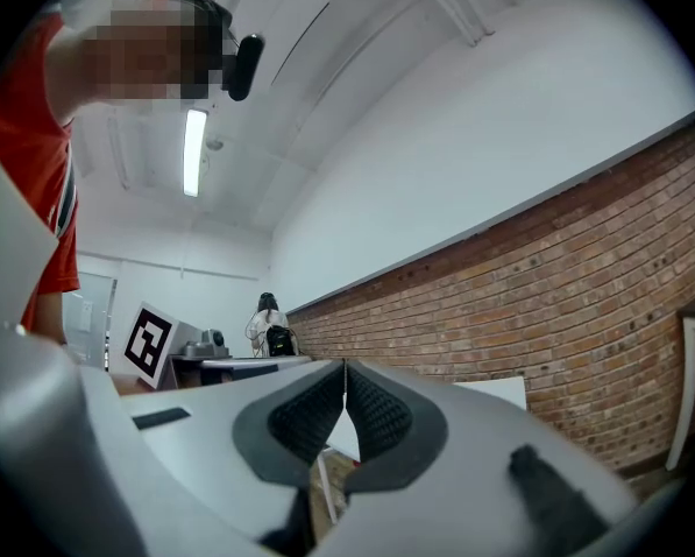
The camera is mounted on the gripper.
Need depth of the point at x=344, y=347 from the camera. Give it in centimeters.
156
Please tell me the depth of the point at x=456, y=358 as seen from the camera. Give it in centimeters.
82
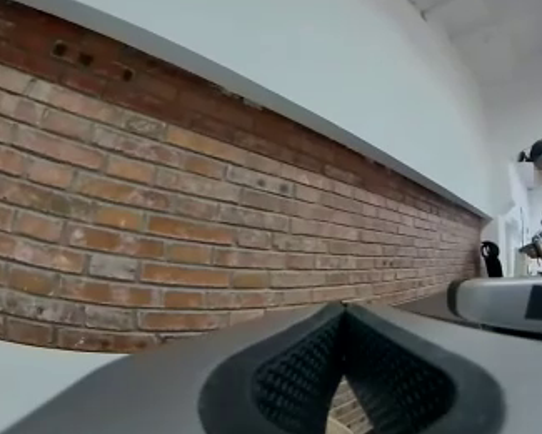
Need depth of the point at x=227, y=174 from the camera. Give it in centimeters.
77
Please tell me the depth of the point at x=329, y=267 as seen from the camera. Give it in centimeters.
96
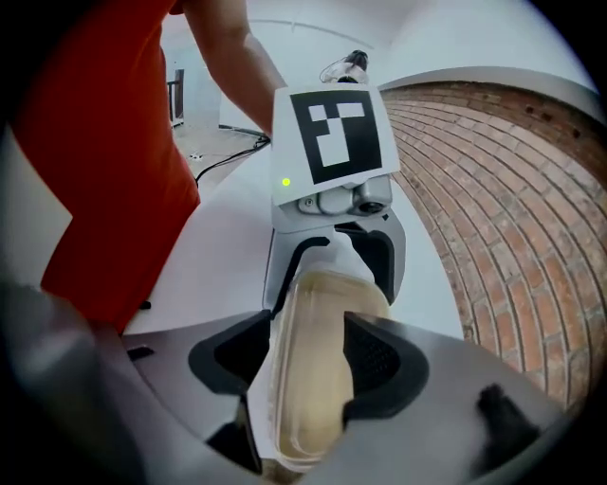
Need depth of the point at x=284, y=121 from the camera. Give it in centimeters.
8
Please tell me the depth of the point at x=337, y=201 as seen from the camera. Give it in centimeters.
12
